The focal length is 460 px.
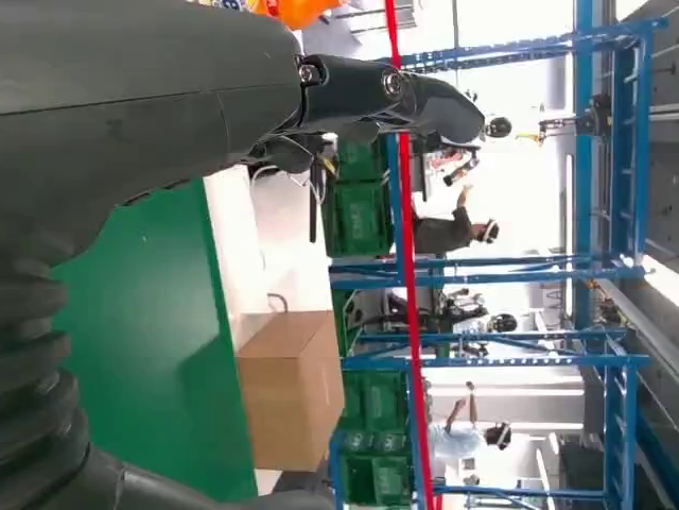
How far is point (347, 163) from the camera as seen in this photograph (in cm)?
233.7

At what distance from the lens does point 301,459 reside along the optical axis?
766mm

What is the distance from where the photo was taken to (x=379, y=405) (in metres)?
2.71

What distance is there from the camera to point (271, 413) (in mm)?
756

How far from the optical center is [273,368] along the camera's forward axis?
73.9 cm

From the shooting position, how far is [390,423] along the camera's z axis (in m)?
2.73

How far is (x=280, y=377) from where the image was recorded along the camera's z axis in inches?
29.07
